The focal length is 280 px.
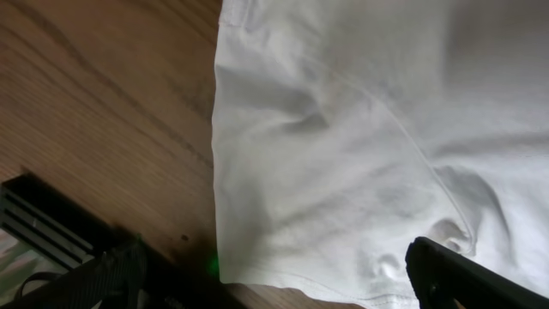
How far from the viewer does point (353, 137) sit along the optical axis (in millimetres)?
174

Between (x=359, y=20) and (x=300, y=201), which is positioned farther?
(x=300, y=201)

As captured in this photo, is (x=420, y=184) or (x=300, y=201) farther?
(x=300, y=201)

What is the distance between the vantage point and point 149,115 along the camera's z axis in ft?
0.682

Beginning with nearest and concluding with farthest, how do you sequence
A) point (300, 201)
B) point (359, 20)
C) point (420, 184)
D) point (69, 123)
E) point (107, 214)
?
1. point (359, 20)
2. point (420, 184)
3. point (300, 201)
4. point (69, 123)
5. point (107, 214)

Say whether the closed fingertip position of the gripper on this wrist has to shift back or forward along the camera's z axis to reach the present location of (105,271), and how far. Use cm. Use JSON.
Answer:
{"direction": "back", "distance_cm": 2.2}

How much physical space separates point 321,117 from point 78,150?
21.1cm

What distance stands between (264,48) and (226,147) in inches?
2.86

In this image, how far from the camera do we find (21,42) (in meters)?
0.215

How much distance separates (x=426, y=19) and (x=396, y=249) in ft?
0.477

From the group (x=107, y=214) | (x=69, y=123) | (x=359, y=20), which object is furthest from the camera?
(x=107, y=214)

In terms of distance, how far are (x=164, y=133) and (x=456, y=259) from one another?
0.641ft

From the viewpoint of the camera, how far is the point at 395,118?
0.164 meters

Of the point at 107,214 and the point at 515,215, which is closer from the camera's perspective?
the point at 515,215

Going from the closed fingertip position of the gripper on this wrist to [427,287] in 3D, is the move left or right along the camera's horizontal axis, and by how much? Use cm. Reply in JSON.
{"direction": "right", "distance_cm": 4.7}

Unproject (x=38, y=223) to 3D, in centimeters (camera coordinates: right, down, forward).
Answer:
(-22.4, 6.4, 25.9)

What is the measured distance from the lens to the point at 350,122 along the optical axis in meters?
0.172

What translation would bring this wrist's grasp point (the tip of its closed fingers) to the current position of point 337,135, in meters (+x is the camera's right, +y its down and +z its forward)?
(0.040, -0.046, 0.081)

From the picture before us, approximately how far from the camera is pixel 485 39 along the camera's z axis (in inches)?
5.47

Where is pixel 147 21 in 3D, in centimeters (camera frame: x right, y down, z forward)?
(-8.6, -8.8, 18.3)

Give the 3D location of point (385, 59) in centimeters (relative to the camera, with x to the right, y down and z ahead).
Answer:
(6.1, -5.3, 15.5)

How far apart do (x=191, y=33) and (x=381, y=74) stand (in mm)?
120

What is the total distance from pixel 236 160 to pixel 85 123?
0.438 ft

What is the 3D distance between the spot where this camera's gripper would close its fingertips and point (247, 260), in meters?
0.150

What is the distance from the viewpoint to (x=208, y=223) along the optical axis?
0.230 metres

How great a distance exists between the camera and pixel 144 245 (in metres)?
0.260

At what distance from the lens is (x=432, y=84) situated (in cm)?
15.3
